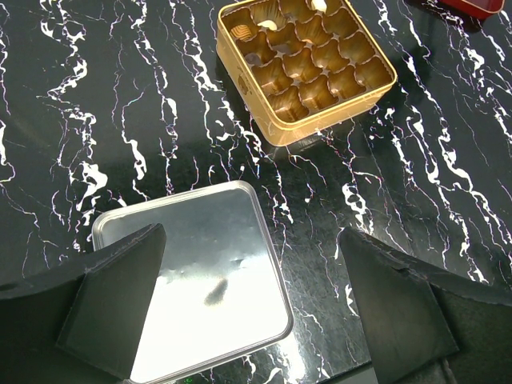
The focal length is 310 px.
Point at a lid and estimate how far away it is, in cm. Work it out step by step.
Location: (219, 307)
Endpoints: (169, 197), (216, 364)
Apparent size = √((216 − 169)² + (364 − 197)²) = 173 px
Real size ≈ 18.8 cm
Depth = focal length × real size / apparent size = 310 × 18.8 / 173 = 33.7 cm
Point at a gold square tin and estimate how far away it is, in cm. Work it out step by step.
Location: (308, 70)
Endpoints: (238, 91), (361, 21)
Apparent size = √((361 − 238)² + (91 − 21)²) = 142 px
Real size ≈ 19.1 cm
Depth = focal length × real size / apparent size = 310 × 19.1 / 142 = 41.7 cm
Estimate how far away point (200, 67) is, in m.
0.42
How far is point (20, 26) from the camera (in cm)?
39.8
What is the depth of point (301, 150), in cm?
40.9
